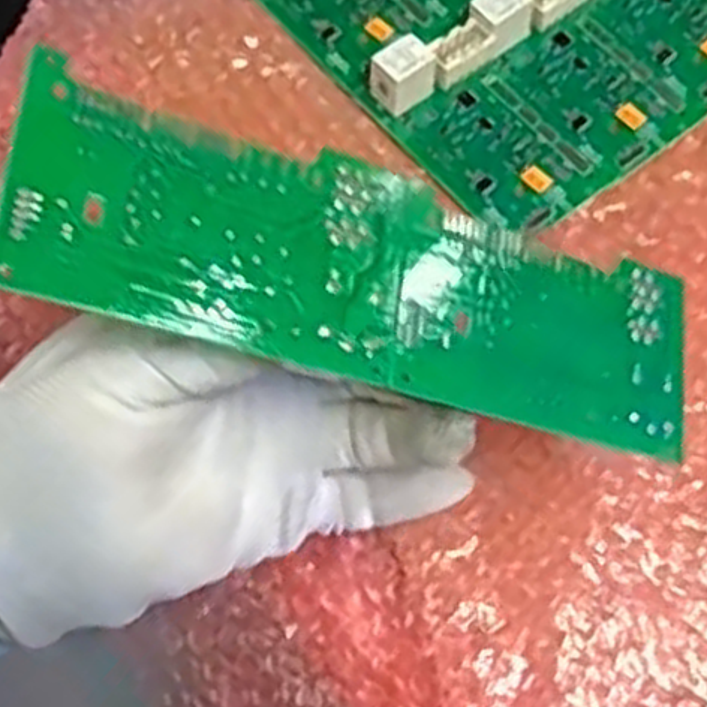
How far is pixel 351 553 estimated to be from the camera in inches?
15.05

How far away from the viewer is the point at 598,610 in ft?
1.179

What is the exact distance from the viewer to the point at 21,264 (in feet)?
0.816

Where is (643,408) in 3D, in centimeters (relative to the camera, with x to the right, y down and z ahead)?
(8.4, 1.6, 32.0)

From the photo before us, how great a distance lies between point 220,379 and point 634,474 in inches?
6.56

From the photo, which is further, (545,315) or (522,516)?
(522,516)

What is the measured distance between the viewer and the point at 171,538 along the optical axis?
30.9 cm

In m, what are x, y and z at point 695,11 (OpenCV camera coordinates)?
(0.151, -0.150, 0.493)

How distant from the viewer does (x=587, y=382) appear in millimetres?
313

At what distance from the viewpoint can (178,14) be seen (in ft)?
1.573

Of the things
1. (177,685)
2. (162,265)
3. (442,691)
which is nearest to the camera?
(162,265)

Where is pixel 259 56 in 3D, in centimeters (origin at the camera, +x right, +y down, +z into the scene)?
(-3.9, -12.5, 47.8)

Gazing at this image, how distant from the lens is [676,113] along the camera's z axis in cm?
47.1

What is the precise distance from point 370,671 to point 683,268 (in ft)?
0.643

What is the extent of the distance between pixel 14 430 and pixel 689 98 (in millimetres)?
322

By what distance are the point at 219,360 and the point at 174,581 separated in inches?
2.87

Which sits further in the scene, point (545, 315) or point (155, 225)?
point (545, 315)

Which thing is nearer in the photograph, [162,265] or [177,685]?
[162,265]

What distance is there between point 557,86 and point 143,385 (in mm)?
268

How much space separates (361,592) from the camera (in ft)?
1.238

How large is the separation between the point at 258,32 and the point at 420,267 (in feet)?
0.747

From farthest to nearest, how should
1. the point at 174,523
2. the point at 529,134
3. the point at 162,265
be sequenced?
the point at 529,134 > the point at 174,523 > the point at 162,265

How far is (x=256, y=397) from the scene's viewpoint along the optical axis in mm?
317
